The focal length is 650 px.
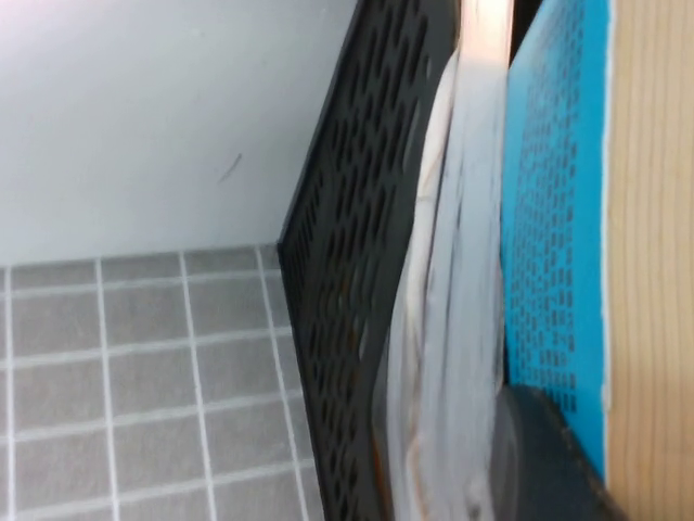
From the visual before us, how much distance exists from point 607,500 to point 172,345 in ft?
1.187

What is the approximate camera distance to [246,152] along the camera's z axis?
0.357m

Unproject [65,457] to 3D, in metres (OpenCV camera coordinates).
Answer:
(-0.153, 0.104, 0.363)

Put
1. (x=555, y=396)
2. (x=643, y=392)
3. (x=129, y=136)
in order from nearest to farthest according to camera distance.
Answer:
(x=643, y=392), (x=555, y=396), (x=129, y=136)

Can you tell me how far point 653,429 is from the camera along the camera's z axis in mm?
84

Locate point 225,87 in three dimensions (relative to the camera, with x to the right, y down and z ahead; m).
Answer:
(-0.055, -0.085, 0.307)

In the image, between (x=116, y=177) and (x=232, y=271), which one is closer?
(x=116, y=177)

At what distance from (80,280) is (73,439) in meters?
0.100

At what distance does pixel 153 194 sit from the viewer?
14.64 inches

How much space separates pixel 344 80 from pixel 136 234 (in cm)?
17.7

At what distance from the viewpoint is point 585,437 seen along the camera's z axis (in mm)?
92

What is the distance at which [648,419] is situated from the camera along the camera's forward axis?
8.4cm

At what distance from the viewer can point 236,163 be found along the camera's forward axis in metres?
0.363

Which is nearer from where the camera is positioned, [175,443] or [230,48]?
[230,48]

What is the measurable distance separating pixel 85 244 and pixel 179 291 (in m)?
0.064

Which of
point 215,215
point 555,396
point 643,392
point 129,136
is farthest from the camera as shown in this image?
point 215,215

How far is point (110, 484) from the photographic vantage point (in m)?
0.362

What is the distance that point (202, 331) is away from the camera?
0.420 metres

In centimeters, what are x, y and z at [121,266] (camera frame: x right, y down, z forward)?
(-14.3, -0.2, 42.6)

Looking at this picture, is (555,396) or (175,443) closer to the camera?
(555,396)

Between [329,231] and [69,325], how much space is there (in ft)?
0.583

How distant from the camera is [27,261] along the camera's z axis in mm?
402

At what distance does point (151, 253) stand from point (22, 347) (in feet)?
0.310
